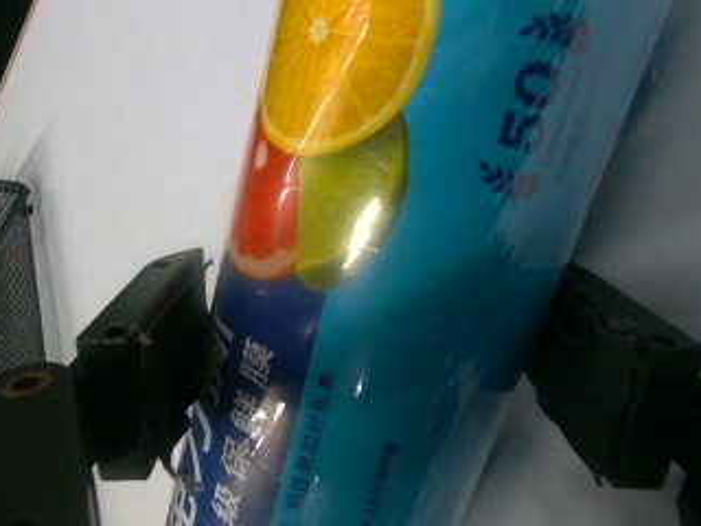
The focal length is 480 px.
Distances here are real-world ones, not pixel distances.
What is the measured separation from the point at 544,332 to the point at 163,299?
63mm

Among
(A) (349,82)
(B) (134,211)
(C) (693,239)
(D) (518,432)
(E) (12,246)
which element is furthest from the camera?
(E) (12,246)

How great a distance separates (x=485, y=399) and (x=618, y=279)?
4.4 centimetres

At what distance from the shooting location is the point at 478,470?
8.0cm

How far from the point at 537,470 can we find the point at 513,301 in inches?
2.34

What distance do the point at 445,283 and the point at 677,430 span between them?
0.120 feet

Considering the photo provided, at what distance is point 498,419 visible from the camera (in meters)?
0.077

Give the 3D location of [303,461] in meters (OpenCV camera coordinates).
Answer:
(-0.007, 0.028, 0.067)

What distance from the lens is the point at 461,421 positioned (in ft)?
0.232

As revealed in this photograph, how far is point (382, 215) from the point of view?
6.0 cm

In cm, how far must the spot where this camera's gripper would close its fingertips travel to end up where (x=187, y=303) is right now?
4.4

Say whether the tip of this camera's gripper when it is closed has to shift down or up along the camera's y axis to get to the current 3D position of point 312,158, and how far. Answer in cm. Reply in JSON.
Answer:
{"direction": "up", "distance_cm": 2.0}

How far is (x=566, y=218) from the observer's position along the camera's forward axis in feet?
0.224

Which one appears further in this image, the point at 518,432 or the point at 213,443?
the point at 518,432

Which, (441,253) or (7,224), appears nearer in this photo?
(441,253)

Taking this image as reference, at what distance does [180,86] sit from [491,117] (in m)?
0.180

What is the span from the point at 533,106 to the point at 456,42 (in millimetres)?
12

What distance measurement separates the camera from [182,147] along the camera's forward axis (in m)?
0.200

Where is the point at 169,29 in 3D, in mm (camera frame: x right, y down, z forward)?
(-82, -105, 208)

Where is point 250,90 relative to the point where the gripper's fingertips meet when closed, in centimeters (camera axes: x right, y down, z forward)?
(-3.6, -6.9, 5.8)

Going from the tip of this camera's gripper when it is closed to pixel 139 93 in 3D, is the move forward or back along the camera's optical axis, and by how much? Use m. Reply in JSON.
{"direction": "forward", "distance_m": 0.114}

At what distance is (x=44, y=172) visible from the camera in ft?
1.042

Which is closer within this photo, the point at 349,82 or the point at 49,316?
the point at 349,82

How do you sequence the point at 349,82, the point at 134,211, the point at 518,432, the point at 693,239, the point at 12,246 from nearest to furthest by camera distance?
1. the point at 349,82
2. the point at 693,239
3. the point at 518,432
4. the point at 134,211
5. the point at 12,246

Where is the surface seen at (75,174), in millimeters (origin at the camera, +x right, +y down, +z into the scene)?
(-170, -55, 280)

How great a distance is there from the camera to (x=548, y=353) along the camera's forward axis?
0.082 m

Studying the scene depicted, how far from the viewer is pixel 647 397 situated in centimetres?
6.4
